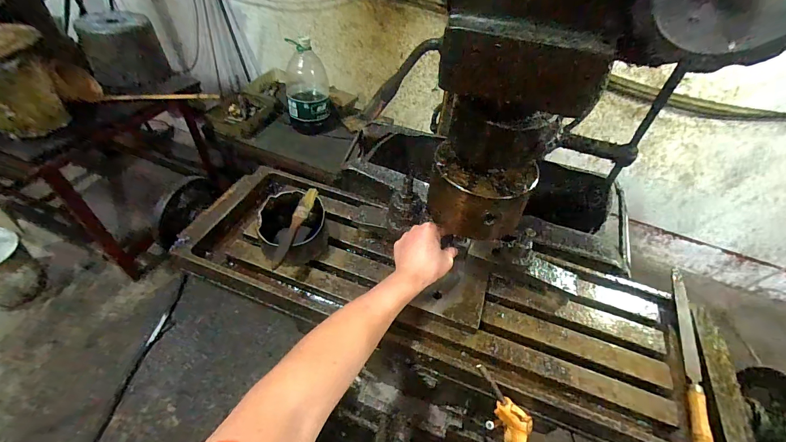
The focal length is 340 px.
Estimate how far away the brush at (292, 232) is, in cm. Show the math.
Edge pixels: (315, 188), (271, 269)
Real size across the view ≈ 13.5 cm
Apparent size = √((315 - 271)² + (269 - 188)²) = 92 px
Distance from the camera = focal length × real size / apparent size = 340 × 13.5 / 92 = 49.9 cm
